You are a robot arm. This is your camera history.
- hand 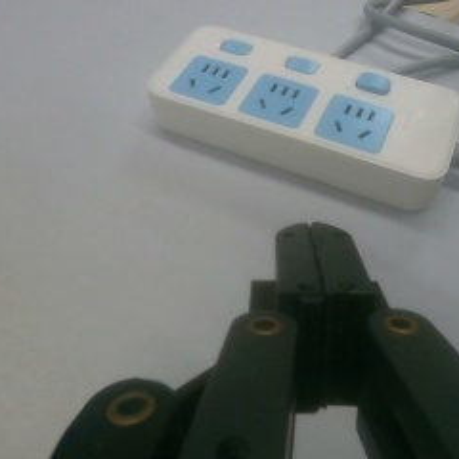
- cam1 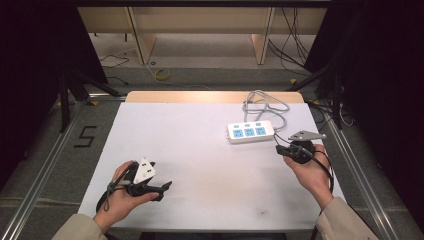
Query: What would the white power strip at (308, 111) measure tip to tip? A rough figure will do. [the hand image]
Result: 17 centimetres
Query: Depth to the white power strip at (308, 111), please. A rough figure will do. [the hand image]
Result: 22 centimetres
